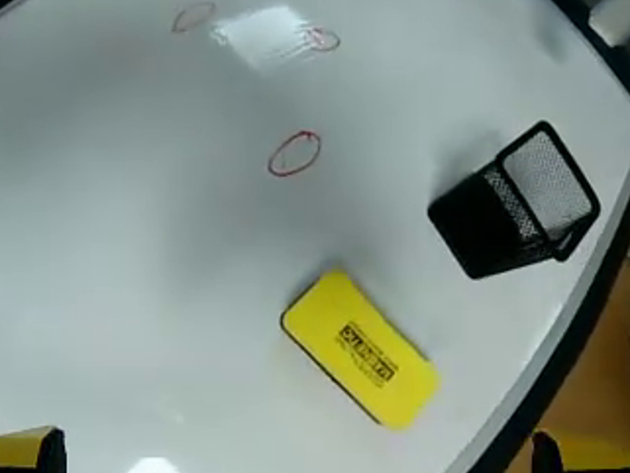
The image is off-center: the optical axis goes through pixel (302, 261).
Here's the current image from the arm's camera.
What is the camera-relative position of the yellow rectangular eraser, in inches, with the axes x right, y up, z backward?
0.9, -1.6, -10.1
